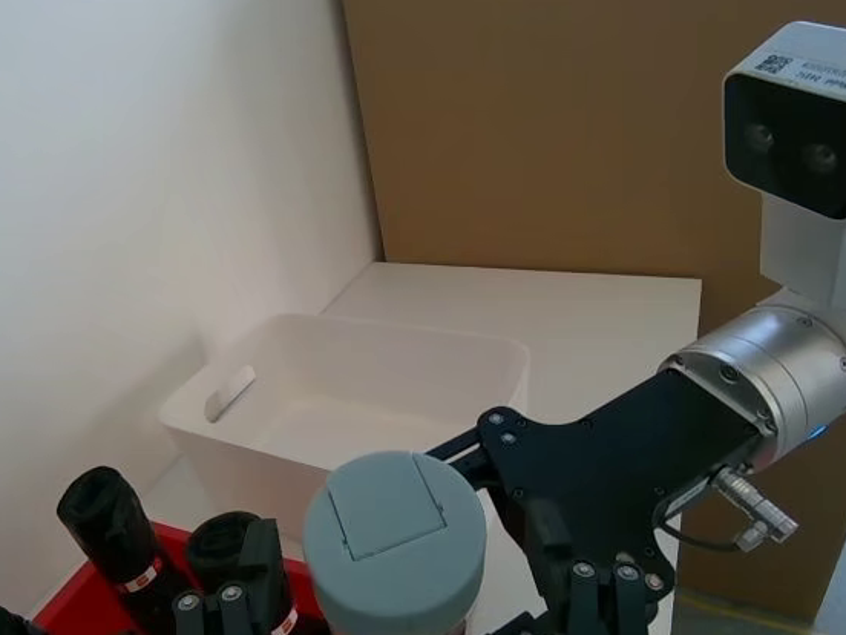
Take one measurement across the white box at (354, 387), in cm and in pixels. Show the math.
Real size ≈ 26.2 cm
Endpoints: (201, 477), (449, 332)
Apparent size = √((449 − 201)² + (477 − 332)²) = 287 px
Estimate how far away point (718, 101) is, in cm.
67.8
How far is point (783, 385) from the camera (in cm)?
22.8
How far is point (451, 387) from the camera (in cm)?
60.1
